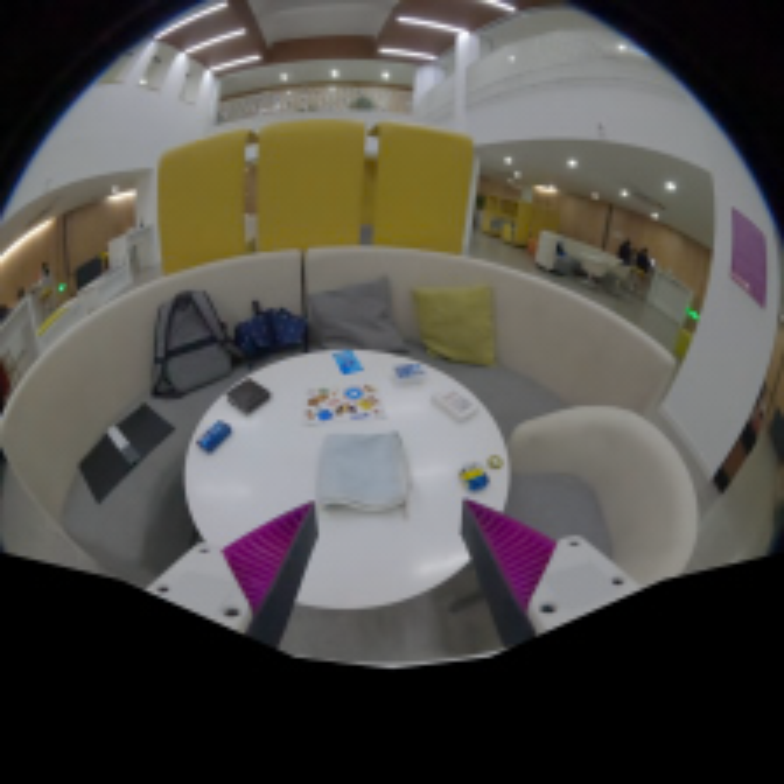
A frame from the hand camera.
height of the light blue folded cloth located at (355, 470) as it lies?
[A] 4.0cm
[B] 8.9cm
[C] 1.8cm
C
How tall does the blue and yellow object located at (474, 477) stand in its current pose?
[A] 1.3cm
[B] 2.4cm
B
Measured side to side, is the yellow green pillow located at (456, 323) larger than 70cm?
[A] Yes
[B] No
B
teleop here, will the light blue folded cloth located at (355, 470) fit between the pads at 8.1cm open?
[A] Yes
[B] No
B
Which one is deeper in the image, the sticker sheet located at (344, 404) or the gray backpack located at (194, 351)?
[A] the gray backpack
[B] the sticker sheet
A
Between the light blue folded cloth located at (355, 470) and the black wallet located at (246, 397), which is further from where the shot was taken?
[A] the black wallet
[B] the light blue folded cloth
A
